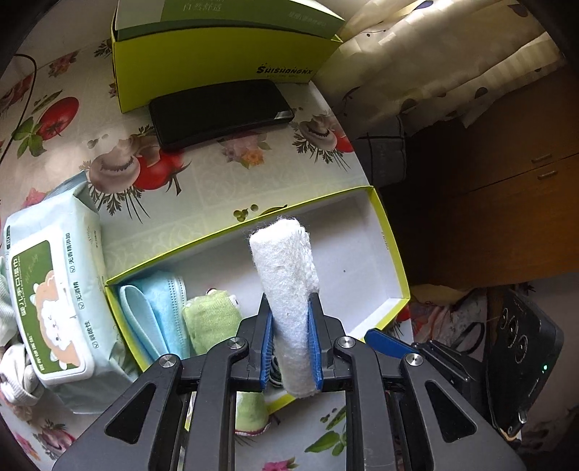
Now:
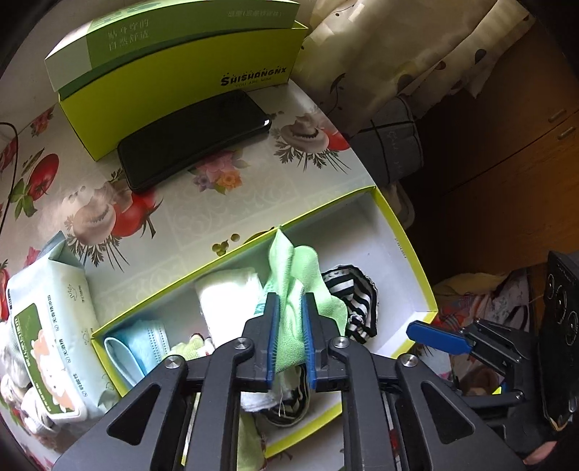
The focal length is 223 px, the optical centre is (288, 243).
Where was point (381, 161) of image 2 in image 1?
[368, 168]
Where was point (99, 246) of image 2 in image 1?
[118, 196]
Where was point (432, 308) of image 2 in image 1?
[405, 295]
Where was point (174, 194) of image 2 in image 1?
[203, 159]
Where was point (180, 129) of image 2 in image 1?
[214, 102]
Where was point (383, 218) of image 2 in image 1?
[375, 214]
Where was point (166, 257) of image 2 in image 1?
[189, 214]
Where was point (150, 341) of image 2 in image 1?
[170, 292]
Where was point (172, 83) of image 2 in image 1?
[219, 59]
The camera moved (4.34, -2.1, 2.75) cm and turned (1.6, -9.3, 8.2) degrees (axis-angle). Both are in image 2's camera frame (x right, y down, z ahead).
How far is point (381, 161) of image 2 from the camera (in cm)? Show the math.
Same point in image 1: (368, 168)
Lens distortion: too large to triangulate
Depth ≈ 49.5 cm
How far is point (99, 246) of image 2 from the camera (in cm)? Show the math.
Same point in image 1: (118, 196)
Lens distortion: too large to triangulate
Depth ≈ 15.0 cm
